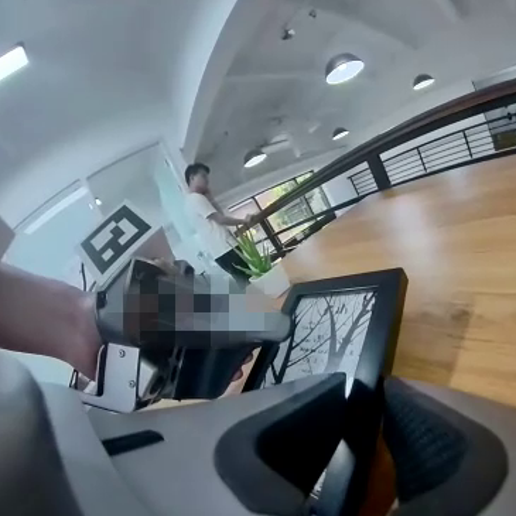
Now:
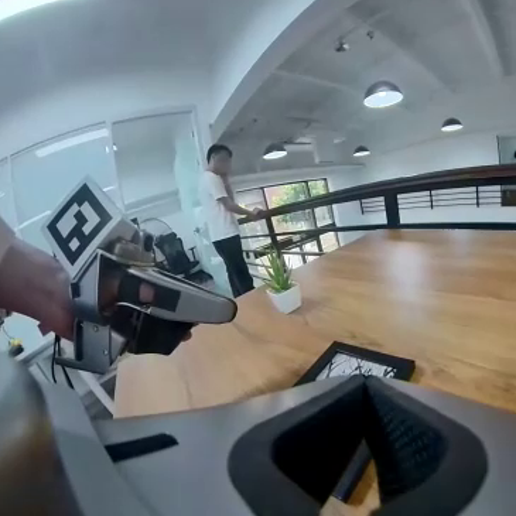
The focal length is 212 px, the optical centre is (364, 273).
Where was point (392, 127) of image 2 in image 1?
[363, 101]
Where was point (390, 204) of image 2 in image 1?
[377, 169]
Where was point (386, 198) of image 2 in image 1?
[370, 163]
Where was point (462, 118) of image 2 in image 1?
[432, 71]
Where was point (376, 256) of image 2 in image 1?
[371, 216]
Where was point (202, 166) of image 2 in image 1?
[184, 189]
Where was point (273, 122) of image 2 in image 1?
[244, 129]
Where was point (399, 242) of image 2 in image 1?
[393, 198]
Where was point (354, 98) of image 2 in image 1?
[316, 82]
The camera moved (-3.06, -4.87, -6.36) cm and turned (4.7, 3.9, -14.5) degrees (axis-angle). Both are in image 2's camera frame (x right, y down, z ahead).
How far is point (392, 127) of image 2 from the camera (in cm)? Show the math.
Same point in image 1: (363, 101)
Lens distortion: too large to triangulate
Depth by eye ≈ 503.1 cm
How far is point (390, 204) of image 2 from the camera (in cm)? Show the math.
Same point in image 1: (377, 169)
Lens distortion: too large to triangulate
Depth by eye ≈ 102.4 cm
